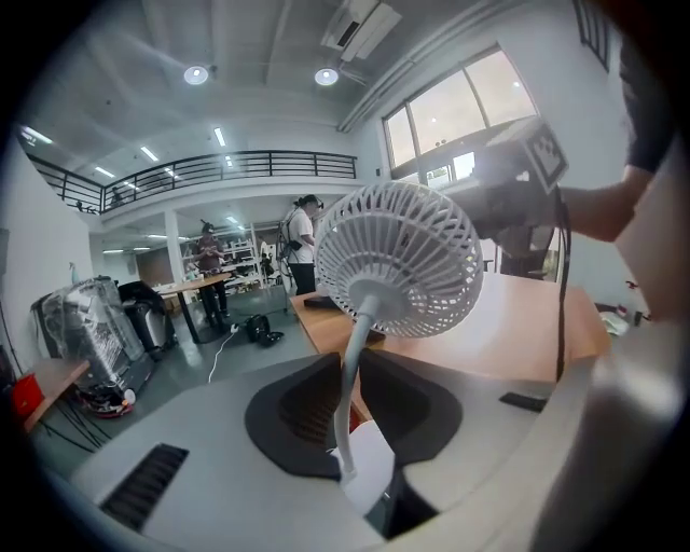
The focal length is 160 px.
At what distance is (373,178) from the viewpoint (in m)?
4.007

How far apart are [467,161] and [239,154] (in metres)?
4.925

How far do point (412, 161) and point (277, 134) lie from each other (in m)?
3.536

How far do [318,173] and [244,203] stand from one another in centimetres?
218.8

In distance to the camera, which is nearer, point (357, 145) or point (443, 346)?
point (443, 346)

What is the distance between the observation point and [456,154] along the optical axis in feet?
7.336

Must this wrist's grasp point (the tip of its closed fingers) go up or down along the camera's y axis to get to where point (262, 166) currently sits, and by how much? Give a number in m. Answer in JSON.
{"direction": "up", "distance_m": 2.688}

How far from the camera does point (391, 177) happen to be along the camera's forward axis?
3.747 m

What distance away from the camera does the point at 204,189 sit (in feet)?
8.748

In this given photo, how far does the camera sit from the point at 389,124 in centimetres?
336.1

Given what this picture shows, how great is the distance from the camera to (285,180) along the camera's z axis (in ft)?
11.488

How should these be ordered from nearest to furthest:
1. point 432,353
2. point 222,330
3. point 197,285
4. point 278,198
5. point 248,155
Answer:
point 432,353
point 197,285
point 222,330
point 248,155
point 278,198

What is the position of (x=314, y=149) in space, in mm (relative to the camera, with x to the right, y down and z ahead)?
(-908, -3435, 3878)

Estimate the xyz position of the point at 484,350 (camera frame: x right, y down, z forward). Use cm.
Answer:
(28.4, 16.3, 25.6)

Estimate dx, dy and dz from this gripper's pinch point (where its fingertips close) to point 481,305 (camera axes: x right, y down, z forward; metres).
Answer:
(0.431, 0.057, 0.327)

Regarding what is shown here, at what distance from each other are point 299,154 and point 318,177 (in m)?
0.875

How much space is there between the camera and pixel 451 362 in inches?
9.88

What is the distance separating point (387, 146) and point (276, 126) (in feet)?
9.987

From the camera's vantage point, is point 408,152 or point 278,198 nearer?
point 408,152

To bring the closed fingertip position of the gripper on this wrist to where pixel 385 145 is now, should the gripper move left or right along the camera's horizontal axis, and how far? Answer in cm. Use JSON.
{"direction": "right", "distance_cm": 100.2}

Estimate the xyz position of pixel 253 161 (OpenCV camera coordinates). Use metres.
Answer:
(-2.299, -2.750, 3.252)

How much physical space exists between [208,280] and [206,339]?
75.8 cm

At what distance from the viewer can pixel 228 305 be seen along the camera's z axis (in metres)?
2.795

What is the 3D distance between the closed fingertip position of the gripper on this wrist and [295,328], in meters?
1.981

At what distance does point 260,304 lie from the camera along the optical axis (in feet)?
9.053

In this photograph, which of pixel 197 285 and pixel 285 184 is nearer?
pixel 197 285

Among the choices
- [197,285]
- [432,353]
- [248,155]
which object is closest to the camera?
[432,353]
